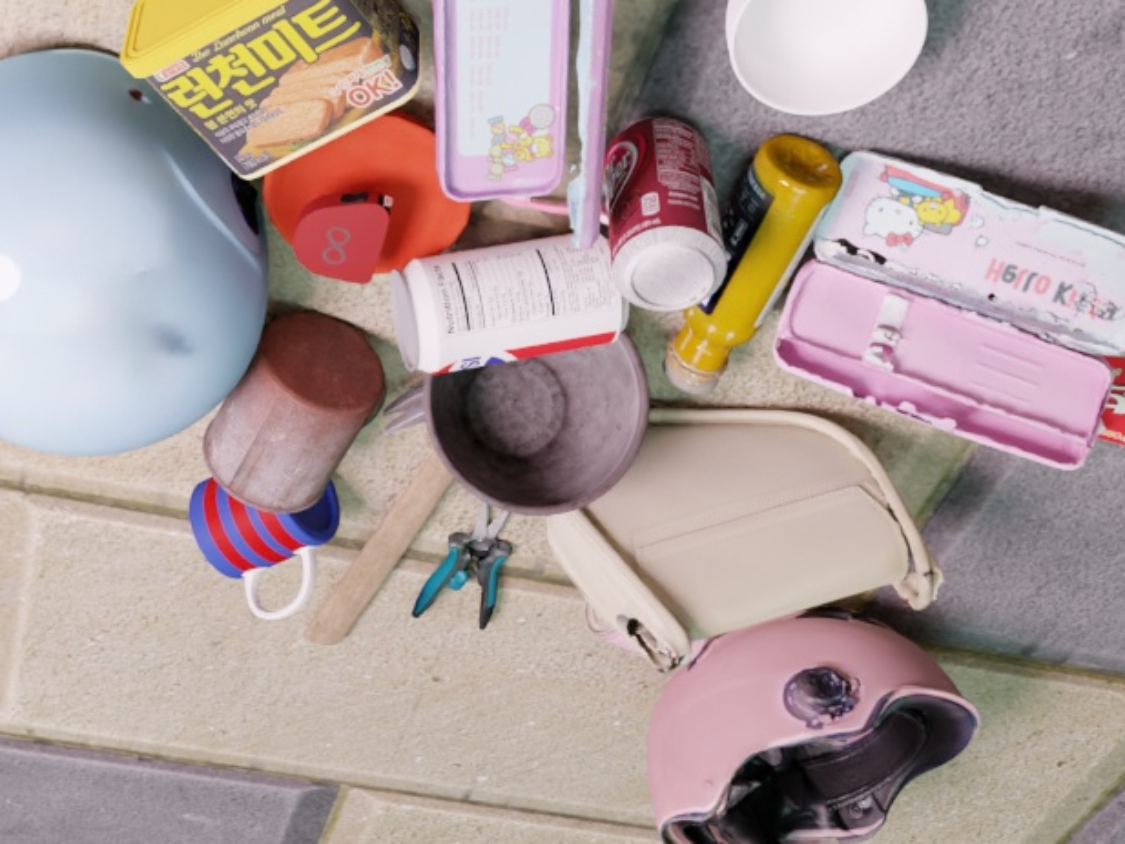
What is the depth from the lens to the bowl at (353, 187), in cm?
99.1
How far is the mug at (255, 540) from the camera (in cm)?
116.3
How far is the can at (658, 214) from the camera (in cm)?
95.8
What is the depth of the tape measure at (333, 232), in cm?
98.1
